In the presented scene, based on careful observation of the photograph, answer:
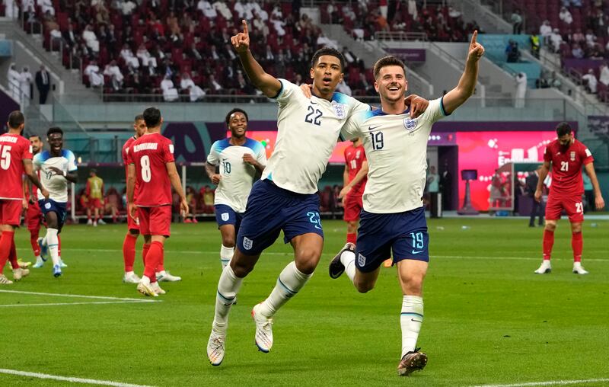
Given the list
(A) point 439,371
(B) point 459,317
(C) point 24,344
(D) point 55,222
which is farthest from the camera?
(D) point 55,222

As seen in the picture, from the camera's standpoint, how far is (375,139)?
9.48m

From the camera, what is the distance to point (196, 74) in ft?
165

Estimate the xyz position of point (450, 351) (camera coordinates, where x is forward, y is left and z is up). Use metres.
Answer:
(9.96, -1.21, -1.31)

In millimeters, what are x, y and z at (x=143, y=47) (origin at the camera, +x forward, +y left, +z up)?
(50500, 6775, 6135)

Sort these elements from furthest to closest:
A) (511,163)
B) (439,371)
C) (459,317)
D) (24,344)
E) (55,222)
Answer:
(511,163) > (55,222) > (459,317) > (24,344) > (439,371)

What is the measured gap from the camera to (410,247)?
9.23 metres

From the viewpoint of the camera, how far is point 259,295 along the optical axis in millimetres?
15570

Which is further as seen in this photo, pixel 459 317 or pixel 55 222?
pixel 55 222

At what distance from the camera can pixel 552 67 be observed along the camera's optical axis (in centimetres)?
5900

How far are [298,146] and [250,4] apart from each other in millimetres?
47804

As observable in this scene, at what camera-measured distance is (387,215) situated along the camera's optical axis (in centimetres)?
940

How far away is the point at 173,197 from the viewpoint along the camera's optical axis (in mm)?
45812

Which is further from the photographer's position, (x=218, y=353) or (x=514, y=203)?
(x=514, y=203)

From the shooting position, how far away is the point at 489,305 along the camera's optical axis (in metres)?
14.1

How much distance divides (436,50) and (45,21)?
718 inches

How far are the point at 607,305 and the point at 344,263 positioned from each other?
4.51 m

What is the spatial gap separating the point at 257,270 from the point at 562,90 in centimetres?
3951

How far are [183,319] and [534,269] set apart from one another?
9.03 meters

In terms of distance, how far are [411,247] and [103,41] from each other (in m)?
42.7

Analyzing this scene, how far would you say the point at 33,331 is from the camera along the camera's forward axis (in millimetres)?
11562

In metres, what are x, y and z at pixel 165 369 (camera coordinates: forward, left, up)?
(8.98, 1.04, -1.31)
